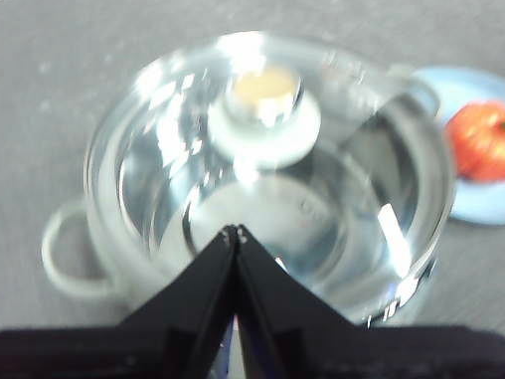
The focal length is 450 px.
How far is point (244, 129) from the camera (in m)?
0.266
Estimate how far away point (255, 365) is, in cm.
9.2
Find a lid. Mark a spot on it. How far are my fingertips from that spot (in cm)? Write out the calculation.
Where the fingertips would meet: at (233, 240), depth: about 13.3 cm
Lid: at (284, 137), depth: about 26.5 cm
Ahead = object depth - fingertip depth = 26.5 - 13.3 = 13.2 cm
Right of the fingertips: about 3.0 cm
Down from the fingertips: about -3.4 cm
Distance = sqrt(ahead^2 + right^2 + down^2) = sqrt(13.2^2 + 3.0^2 + (-3.4)^2) = 14.0 cm
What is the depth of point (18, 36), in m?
0.637
